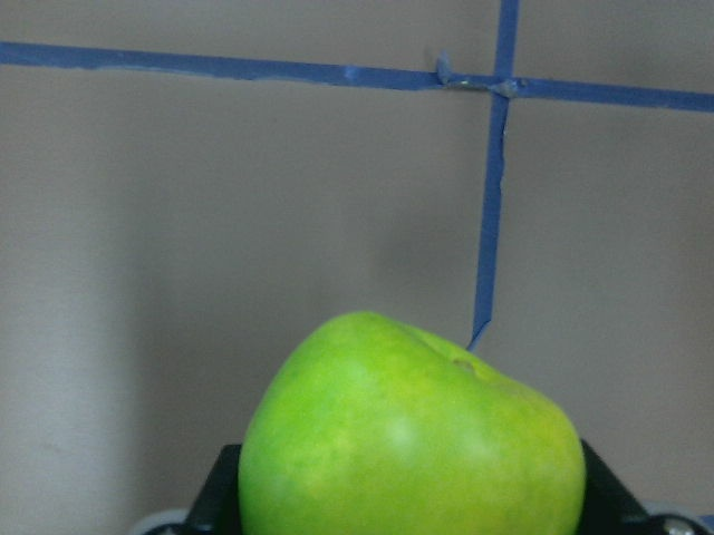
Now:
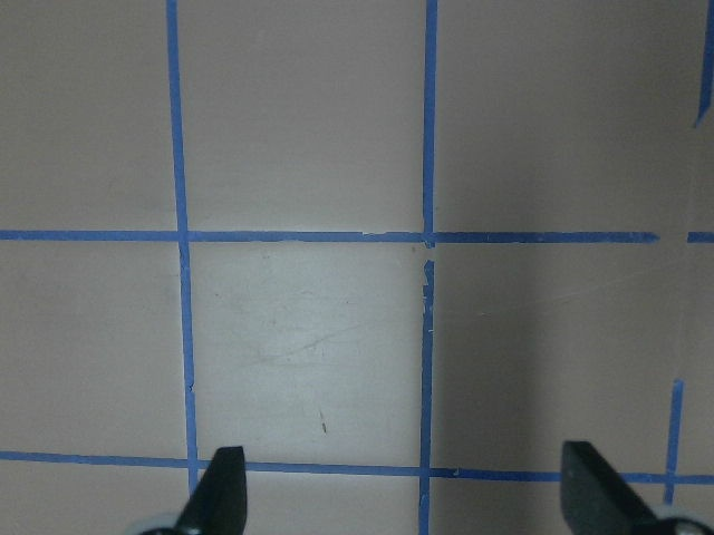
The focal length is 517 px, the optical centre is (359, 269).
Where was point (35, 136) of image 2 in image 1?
out of view
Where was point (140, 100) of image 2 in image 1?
out of view
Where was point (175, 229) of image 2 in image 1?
out of view
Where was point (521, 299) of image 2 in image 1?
out of view
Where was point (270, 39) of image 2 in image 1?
out of view
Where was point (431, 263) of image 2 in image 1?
out of view
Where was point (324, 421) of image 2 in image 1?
out of view
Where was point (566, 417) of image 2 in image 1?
out of view
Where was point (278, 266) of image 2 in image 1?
out of view
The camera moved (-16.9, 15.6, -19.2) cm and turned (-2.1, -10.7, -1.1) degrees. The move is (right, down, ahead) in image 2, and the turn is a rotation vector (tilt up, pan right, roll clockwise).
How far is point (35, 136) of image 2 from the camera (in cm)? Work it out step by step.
Match in image 1: out of view, so can't triangulate
Estimated depth ≈ 50.1 cm
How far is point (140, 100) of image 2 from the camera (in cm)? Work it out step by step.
Match in image 1: out of view, so can't triangulate
Estimated depth ≈ 48.9 cm
